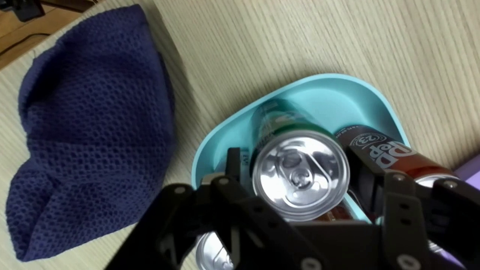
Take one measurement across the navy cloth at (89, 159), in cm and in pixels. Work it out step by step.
Physical size ≈ 15.2 cm
Opposite edges: (59, 38), (108, 234)
Apparent size = √((108 − 59)² + (234 − 38)²) = 202 px
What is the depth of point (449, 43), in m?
0.243
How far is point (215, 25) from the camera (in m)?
0.238
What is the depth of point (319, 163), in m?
0.151
